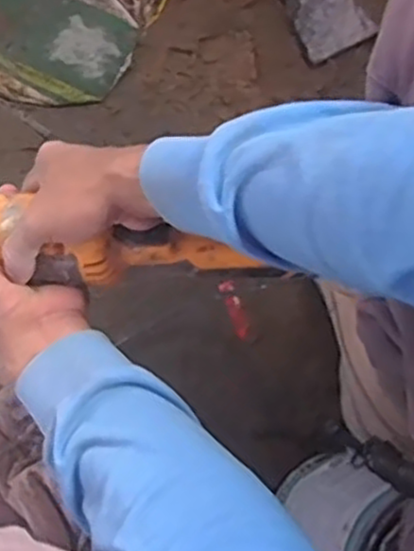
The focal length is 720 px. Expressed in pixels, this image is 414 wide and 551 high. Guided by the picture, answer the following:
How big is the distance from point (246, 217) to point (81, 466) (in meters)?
0.166

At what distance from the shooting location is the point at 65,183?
447 mm

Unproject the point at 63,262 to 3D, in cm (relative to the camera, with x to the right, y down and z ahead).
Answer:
(-9.7, -0.9, 48.2)

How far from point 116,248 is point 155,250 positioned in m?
0.026

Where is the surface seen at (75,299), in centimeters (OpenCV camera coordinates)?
(-9.1, 1.6, 49.3)

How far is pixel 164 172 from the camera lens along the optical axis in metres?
0.410

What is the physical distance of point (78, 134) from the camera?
777 millimetres

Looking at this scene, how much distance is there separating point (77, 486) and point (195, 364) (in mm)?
336

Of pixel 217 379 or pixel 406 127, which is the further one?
pixel 217 379

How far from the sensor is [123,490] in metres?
0.391

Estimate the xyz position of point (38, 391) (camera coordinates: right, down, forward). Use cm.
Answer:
(-10.4, 7.0, 44.7)

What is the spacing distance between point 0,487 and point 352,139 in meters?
0.505

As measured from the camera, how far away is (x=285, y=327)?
757mm

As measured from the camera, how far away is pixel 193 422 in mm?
430

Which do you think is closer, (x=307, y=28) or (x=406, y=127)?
(x=406, y=127)

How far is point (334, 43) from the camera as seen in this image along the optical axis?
0.803 metres

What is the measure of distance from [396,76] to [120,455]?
9.70 inches

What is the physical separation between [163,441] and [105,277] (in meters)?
0.129

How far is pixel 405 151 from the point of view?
32.3 centimetres

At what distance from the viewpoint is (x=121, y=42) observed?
77.4 centimetres
